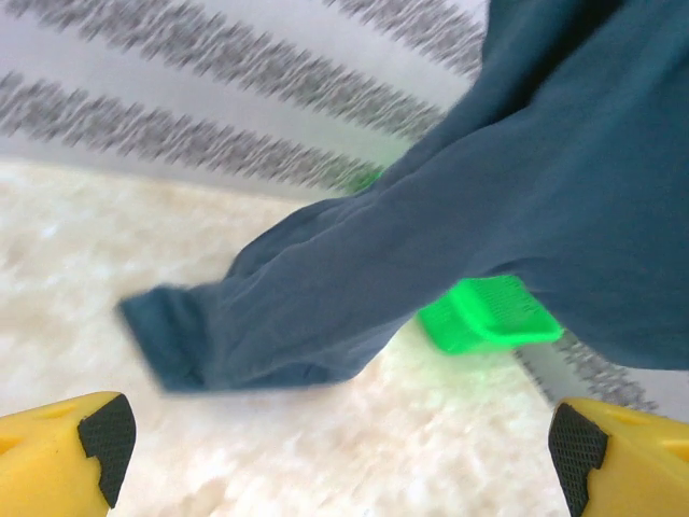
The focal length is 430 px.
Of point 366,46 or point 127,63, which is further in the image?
point 366,46

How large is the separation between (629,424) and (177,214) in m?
0.569

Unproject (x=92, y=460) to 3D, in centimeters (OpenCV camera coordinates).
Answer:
(-4.7, 3.8, 8.1)

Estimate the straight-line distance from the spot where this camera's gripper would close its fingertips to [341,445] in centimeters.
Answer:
39.2

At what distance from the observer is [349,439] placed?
460 mm

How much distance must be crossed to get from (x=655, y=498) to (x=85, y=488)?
9.8cm

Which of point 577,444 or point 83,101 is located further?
point 83,101

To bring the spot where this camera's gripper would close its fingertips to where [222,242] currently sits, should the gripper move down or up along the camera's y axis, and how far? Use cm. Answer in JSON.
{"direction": "up", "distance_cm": 6.0}

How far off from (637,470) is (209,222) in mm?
578

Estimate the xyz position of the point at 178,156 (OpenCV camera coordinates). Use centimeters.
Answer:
(-22.0, -14.6, 58.4)

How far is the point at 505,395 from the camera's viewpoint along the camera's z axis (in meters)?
0.658

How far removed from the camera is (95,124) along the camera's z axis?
0.505 metres

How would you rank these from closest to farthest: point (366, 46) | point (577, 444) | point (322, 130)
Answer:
point (577, 444) → point (366, 46) → point (322, 130)

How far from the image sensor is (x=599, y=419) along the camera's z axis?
79 millimetres

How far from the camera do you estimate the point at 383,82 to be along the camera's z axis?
63.3 cm

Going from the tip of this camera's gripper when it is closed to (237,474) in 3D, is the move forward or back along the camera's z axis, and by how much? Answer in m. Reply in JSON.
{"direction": "forward", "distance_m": 0.282}

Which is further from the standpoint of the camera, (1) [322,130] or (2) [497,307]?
(2) [497,307]

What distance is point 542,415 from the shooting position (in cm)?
67.0

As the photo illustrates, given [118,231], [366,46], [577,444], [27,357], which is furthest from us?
[366,46]

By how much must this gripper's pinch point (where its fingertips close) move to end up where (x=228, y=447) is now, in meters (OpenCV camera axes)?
(-0.101, 0.137, 0.295)

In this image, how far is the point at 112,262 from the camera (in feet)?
1.524

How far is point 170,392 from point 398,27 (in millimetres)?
536

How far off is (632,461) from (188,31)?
54.2 centimetres

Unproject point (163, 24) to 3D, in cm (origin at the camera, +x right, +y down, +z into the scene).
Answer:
(-19.0, -25.9, 45.6)

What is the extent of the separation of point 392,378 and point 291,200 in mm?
350

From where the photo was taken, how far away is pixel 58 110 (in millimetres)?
476

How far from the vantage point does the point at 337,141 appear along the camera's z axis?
26.99 inches
